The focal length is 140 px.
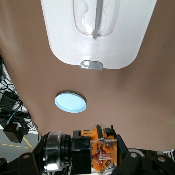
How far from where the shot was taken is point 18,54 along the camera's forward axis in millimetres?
620

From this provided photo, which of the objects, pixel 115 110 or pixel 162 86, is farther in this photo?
pixel 115 110

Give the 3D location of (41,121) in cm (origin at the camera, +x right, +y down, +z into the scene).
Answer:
(-35.0, 26.2, 107.9)

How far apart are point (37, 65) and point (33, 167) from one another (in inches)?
24.03

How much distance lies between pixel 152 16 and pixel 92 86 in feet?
1.290

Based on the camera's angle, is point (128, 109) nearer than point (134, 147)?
Yes

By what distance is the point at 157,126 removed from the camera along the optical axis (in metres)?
0.908

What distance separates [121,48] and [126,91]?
1.240ft

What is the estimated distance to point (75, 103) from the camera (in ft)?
2.707

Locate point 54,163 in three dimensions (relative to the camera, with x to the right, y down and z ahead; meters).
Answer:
(-0.029, 0.067, 0.124)

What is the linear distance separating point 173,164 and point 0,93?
38.31 inches

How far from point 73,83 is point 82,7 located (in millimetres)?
438

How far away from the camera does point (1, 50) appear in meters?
0.615

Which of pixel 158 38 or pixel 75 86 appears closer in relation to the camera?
pixel 158 38

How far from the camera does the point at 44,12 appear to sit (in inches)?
12.42

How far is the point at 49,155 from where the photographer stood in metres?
0.124

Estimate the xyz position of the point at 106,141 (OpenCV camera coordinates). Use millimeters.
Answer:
(18, 48, 126)

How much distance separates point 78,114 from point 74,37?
2.119 feet

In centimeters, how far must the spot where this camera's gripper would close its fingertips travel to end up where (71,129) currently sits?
99.2

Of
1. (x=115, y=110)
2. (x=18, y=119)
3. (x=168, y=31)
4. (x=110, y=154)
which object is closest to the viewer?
(x=110, y=154)

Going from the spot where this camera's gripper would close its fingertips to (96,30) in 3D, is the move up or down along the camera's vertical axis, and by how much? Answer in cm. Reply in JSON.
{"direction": "up", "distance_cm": 18.9}

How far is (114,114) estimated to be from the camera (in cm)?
86.8

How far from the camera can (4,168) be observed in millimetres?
104

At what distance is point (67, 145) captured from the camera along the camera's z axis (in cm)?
12.9

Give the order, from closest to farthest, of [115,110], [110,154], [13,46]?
1. [110,154]
2. [13,46]
3. [115,110]

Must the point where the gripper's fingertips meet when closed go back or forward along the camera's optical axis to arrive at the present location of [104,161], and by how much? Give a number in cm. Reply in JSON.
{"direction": "back", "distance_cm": 3.9}

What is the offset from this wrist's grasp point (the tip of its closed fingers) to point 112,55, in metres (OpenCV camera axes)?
(0.072, -0.145, 0.210)
